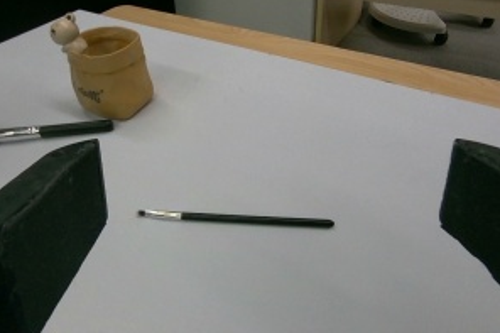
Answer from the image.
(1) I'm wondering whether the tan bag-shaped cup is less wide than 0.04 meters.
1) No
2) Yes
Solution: 1) No
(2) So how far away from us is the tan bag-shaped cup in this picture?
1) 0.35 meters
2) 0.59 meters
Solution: 1) 0.35 meters
